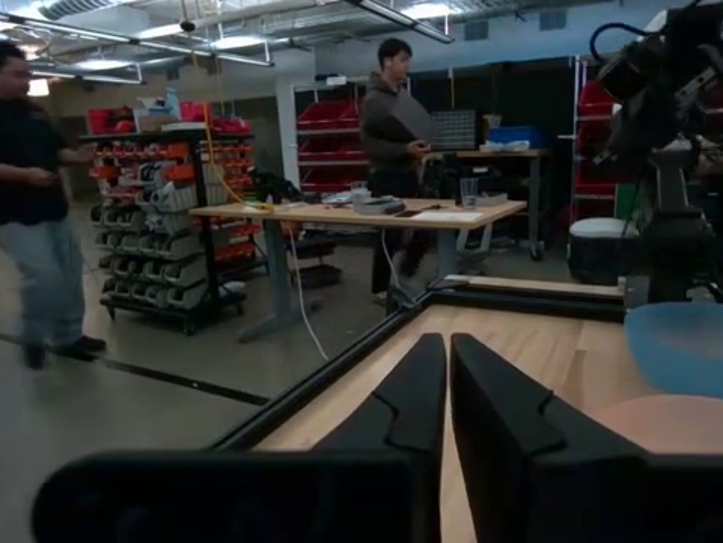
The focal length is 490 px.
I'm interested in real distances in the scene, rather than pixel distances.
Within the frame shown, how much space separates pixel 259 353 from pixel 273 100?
3.78 metres

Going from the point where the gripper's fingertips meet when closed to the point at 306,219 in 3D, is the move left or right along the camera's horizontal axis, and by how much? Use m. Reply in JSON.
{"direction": "left", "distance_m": 0.304}

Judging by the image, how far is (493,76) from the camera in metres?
4.41

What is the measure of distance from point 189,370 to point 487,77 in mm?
3596

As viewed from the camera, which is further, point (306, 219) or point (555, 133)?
point (555, 133)

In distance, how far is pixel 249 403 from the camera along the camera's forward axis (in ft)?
7.51

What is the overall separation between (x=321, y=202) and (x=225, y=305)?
1.08 metres

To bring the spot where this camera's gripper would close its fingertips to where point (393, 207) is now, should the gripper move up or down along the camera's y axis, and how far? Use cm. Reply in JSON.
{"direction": "up", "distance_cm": 35.2}

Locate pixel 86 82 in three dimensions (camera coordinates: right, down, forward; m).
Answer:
(-3.054, -2.114, 5.750)

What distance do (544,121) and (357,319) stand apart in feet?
7.90

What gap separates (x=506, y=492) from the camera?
6.6 centimetres

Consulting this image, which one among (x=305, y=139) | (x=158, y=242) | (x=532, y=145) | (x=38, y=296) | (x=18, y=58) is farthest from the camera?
(x=305, y=139)

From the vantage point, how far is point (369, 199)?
9.079 feet

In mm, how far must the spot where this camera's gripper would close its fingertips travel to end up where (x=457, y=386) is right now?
16

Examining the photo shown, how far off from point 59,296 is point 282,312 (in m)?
1.25

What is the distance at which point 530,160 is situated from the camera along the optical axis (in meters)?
3.80

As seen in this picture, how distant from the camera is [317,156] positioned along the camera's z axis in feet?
17.65

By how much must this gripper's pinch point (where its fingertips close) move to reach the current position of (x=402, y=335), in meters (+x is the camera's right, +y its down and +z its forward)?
(0.041, 0.075, 0.614)

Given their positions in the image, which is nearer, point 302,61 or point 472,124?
point 472,124

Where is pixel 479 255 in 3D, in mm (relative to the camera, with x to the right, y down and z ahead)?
(893, -120, 3612)

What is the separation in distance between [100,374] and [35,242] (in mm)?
752

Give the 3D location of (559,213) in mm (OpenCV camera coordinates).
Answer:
(1606, -472, 3816)

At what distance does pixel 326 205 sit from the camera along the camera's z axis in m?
2.92

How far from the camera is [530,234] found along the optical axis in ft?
12.44

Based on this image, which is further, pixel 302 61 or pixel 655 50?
pixel 302 61

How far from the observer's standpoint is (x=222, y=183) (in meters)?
3.42

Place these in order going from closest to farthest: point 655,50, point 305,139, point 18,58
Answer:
point 655,50 < point 18,58 < point 305,139
